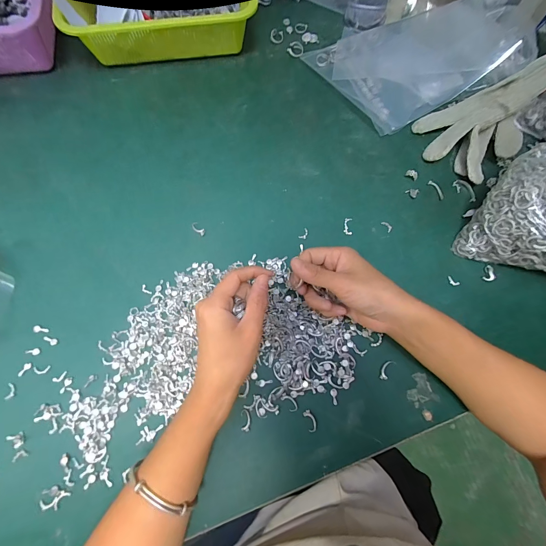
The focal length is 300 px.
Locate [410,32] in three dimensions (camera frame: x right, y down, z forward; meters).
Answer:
(0.212, -0.371, 0.450)

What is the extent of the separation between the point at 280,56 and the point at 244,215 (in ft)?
0.935

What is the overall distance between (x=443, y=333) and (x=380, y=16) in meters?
0.507

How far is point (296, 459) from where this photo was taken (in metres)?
0.299

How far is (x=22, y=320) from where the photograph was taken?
0.341 metres

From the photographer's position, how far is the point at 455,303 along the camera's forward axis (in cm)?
35.3

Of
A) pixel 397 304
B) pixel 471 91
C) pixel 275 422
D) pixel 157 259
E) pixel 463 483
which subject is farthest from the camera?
pixel 463 483

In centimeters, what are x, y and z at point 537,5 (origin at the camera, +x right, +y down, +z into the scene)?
(36.3, -36.8, 39.8)

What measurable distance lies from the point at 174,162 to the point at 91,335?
24.0 cm

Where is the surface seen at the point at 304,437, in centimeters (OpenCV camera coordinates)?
(3.3, 16.5, 30.5)

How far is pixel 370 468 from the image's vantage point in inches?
15.91

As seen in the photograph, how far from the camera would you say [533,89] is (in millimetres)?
379

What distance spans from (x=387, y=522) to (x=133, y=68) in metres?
0.694

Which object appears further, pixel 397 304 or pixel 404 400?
pixel 404 400

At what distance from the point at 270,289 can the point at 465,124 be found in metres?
0.335

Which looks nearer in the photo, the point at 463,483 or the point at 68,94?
the point at 68,94

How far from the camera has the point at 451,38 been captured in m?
0.422

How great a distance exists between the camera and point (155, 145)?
411 mm

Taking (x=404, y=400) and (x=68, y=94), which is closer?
(x=404, y=400)

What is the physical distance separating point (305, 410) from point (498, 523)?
1080mm

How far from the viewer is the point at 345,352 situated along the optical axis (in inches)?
12.96

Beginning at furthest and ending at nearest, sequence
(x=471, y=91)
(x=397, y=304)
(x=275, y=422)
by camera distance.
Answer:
(x=471, y=91)
(x=275, y=422)
(x=397, y=304)

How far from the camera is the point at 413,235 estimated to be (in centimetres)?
37.3
